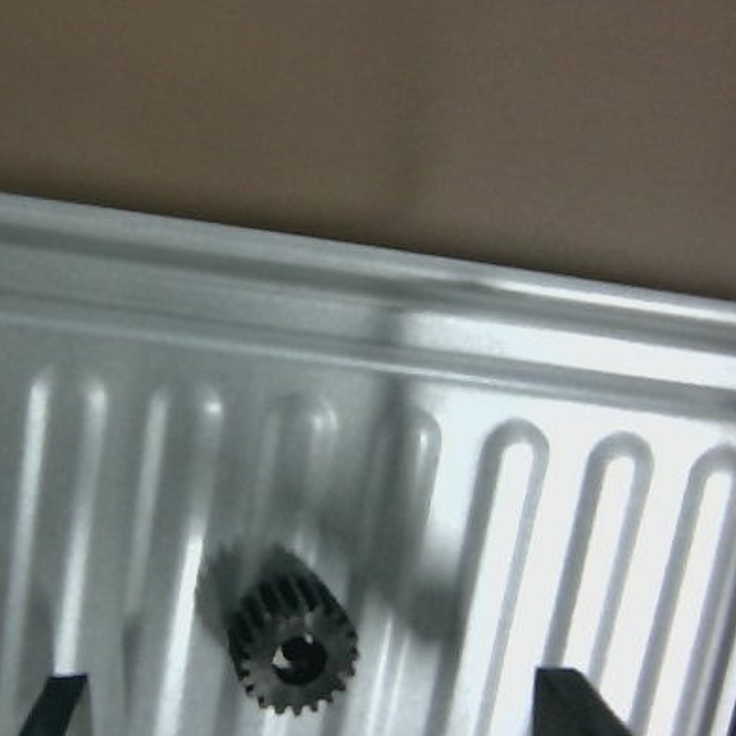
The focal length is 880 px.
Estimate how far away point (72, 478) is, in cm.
15.8
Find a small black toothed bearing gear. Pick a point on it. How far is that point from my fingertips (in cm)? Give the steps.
Where the fingertips would meet: pixel (308, 704), depth ≈ 16.0 cm
Small black toothed bearing gear: pixel (291, 638), depth ≈ 15.6 cm
Forward = object depth - fingertip depth = 15.6 - 16.0 = -0.4 cm
Right of the fingertips ≈ -0.3 cm
Down from the fingertips ≈ -1.3 cm
Distance = √(forward² + right² + down²) = √((-0.4)² + (-0.3)² + (-1.3)²) = 1.4 cm
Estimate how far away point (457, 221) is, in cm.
15.9
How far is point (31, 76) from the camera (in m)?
0.15
